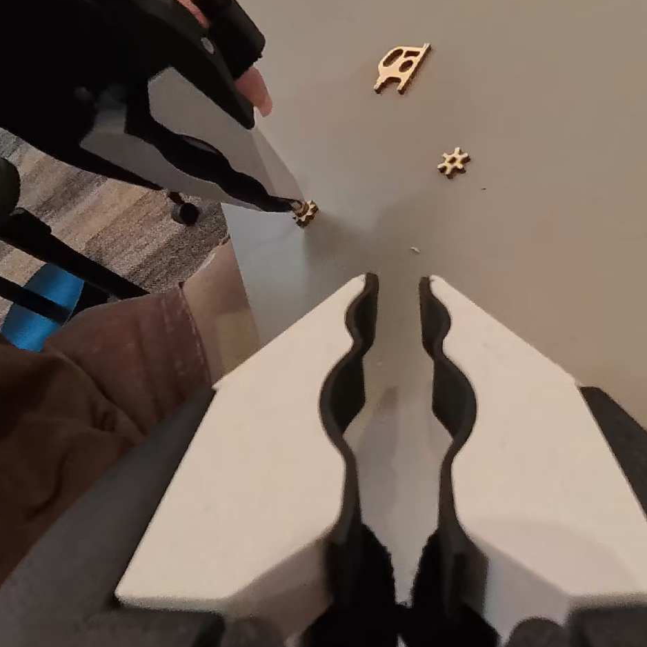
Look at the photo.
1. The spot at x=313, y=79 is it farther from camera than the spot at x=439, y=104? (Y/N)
Y
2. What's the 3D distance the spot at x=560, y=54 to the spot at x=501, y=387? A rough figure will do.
23 centimeters
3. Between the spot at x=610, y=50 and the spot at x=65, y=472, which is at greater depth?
The spot at x=65, y=472
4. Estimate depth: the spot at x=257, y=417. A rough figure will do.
9 centimeters
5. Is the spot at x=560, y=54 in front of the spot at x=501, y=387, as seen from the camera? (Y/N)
N
